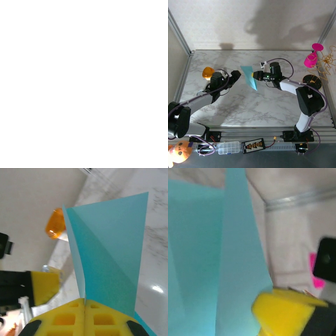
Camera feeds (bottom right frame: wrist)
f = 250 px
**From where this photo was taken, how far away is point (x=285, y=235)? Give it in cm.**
Roughly 86.2 cm from the viewpoint.

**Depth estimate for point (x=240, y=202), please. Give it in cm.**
Depth: 14.7 cm.

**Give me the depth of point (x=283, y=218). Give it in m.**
It's 0.880 m away.

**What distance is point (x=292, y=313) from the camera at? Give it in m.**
Somewhere near 0.176 m.

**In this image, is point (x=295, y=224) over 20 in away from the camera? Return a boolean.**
True

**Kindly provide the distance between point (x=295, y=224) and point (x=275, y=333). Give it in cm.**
Estimated: 71.4 cm.

